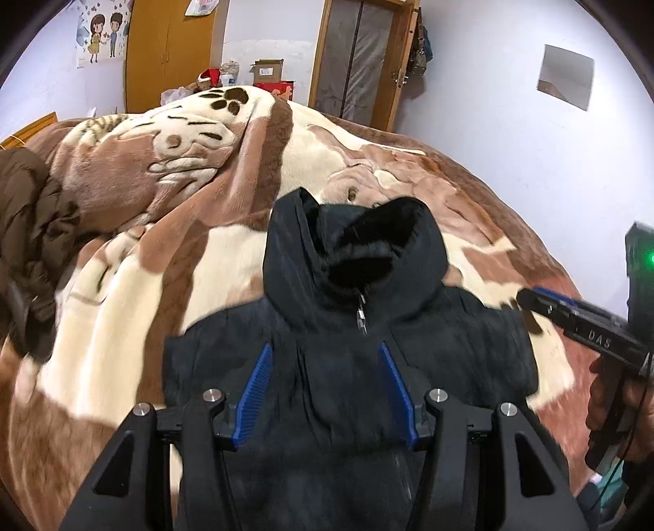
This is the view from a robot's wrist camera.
**Who's farther from the camera here, the spot at column 258, row 195 or the paw-print blanket at column 122, row 294?**
The spot at column 258, row 195

**Who's farther from the camera here, the spot at column 508, row 410 or the spot at column 455, row 371?**
The spot at column 455, row 371

**Who's farther from the camera here, the spot at column 474, row 211 or the spot at column 366, row 423?**
The spot at column 474, row 211

**Who's farther from the camera here, the spot at column 412, row 83 or the spot at column 138, row 204?**
The spot at column 412, row 83

**How far is the paw-print blanket at column 122, row 294 to the spot at column 455, row 371?**
Approximately 48.1 cm

**The spot at column 412, row 83 is how far from the spot at column 508, row 410?**
Approximately 284.9 cm

**Please estimate how far the spot at column 366, row 423 lies from the spot at column 474, row 211.**
Approximately 67.1 cm

**Measure how far the spot at column 138, row 204 and the spot at column 258, row 195 are from each other.**
Approximately 26.1 cm

